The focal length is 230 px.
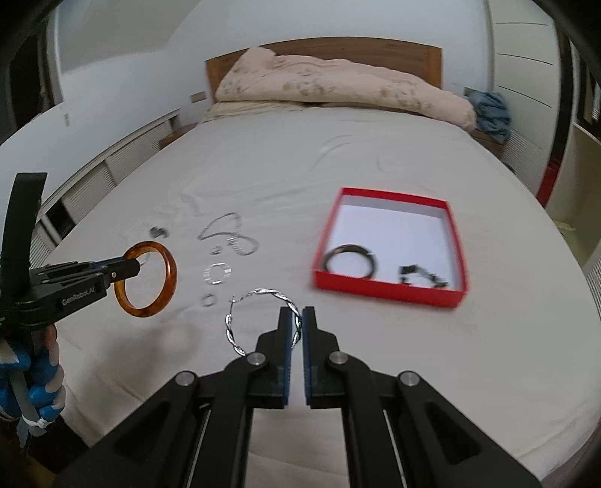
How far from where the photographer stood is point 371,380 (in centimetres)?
6.5

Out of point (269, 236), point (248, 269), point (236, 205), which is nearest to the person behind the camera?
point (248, 269)

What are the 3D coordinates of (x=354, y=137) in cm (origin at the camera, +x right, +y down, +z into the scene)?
(19.6, -39.7, 71.1)

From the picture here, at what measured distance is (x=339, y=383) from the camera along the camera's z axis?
6.9 centimetres

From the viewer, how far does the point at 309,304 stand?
0.289 meters

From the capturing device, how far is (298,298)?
0.297m

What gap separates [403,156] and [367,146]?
0.120 metres

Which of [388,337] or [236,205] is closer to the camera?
[388,337]

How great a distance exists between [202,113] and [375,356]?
224.1 cm

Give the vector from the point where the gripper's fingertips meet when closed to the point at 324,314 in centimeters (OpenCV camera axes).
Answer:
(3.2, 3.9, 14.7)

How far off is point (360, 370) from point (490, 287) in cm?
33.1

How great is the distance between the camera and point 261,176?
21.72 inches

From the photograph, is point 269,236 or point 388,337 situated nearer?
point 388,337

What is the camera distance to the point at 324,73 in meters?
1.081

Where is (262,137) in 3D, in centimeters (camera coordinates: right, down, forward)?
(-13.2, -44.3, 80.4)

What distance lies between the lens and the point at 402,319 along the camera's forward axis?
0.254m

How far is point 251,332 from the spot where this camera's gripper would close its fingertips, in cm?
16.3

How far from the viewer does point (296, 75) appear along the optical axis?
111.6 centimetres

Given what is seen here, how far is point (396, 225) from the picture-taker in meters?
0.369

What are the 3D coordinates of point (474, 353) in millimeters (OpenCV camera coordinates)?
(217, 123, 200)

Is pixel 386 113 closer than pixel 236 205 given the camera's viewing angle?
No

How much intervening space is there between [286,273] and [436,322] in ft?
0.714

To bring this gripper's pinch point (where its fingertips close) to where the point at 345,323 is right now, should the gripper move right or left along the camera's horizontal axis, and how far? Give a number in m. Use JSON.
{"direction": "right", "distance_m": 0.056}

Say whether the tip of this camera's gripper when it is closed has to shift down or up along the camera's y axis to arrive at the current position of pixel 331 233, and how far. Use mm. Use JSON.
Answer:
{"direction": "up", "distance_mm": 67}

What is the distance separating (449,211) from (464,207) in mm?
128

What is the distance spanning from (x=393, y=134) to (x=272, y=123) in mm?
553

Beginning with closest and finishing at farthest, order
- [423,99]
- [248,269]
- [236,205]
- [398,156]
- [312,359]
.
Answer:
[312,359], [248,269], [236,205], [398,156], [423,99]
